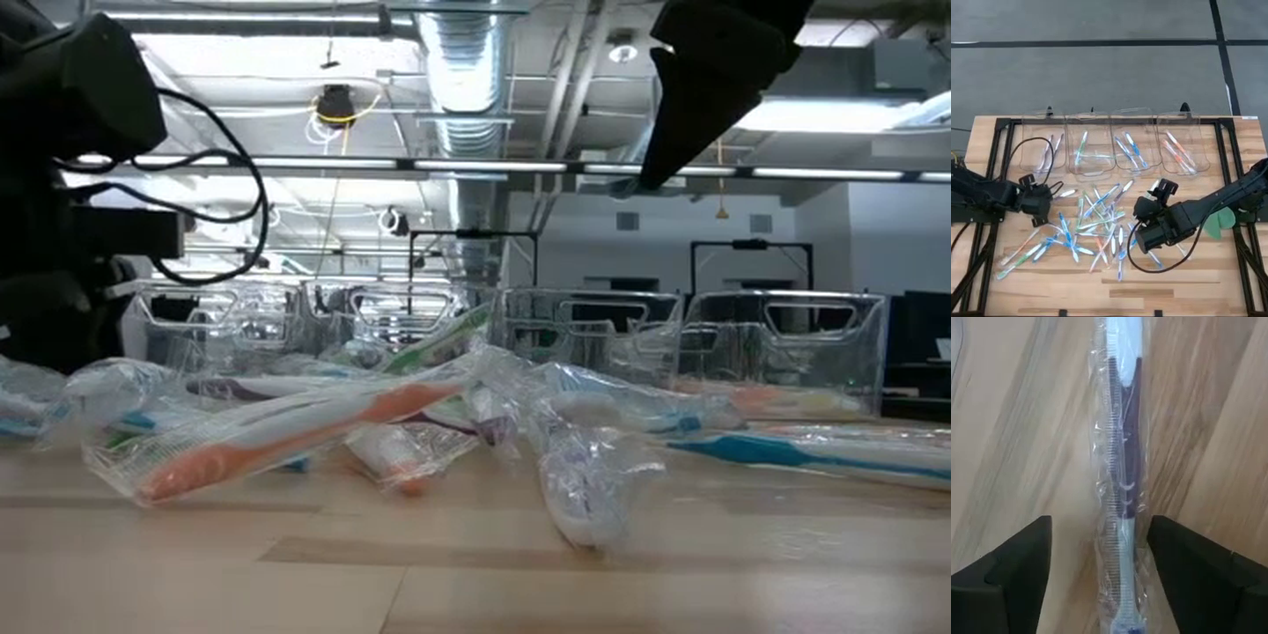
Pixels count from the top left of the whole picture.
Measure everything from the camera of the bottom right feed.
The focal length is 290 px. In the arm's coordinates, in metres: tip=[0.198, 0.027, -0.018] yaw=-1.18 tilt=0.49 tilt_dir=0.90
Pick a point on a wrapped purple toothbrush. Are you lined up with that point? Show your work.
Wrapped purple toothbrush: pixel (1121, 484)
Spot straight below the gripper: (1107, 527)
Offset right in the image ≈ 0.007 m
Offset up in the image ≈ 0.017 m
Image right, in the arm's axes = (cos(yaw), sin(yaw)) = (cos(-1.18), sin(-1.18)) = (0.381, -0.925)
Image up, in the arm's axes = (-sin(yaw), cos(yaw)) = (0.925, 0.381)
Move = offset right × image right + offset up × image up = 0.007 × (0.381, -0.925) + 0.017 × (0.925, 0.381) = (0.018, 0.000) m
Goal = tip + move = (0.198, 0.027) + (0.018, 0.000) = (0.216, 0.027) m
Length of the move = √(0.018² + 0.000²) = 0.018 m
Lined up (within 0.02 m)? 0.018 < 0.02, so yes
